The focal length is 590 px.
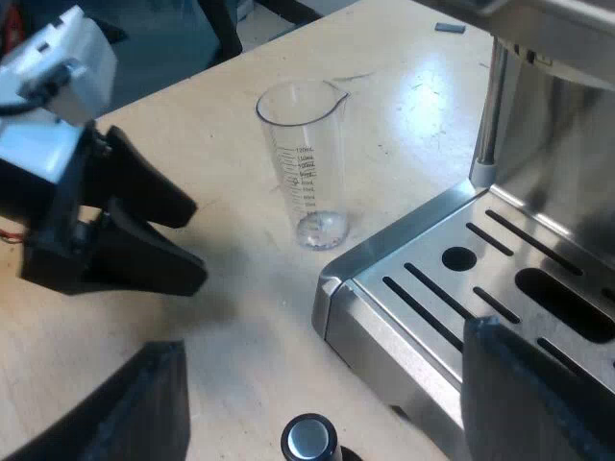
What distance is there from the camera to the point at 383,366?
310mm

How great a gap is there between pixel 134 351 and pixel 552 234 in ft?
0.888

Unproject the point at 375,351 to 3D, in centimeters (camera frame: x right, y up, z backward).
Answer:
(3.1, -5.8, -31.1)

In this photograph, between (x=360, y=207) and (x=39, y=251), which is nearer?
(x=39, y=251)

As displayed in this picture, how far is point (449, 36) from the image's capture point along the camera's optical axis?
0.618 m

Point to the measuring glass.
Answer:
(306,163)

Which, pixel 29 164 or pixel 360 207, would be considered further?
pixel 360 207

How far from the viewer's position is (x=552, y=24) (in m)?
0.140

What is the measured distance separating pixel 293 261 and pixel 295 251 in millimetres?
11

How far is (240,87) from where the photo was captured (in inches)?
23.78

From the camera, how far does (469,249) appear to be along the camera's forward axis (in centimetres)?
33.7

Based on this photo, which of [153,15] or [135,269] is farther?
[153,15]

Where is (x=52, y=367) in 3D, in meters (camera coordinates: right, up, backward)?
(-0.173, -0.083, -0.388)

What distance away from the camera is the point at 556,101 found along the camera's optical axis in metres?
0.293

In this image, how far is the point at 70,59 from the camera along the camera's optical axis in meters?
0.275

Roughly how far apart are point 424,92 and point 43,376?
1.300ft

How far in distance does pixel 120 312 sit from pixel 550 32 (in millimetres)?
347

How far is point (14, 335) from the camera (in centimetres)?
41.1
